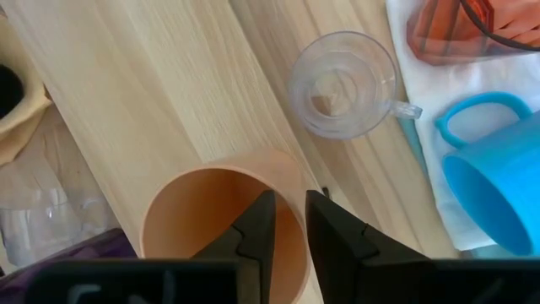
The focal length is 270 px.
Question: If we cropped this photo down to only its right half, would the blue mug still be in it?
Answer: yes

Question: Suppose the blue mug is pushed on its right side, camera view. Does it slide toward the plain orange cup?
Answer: yes

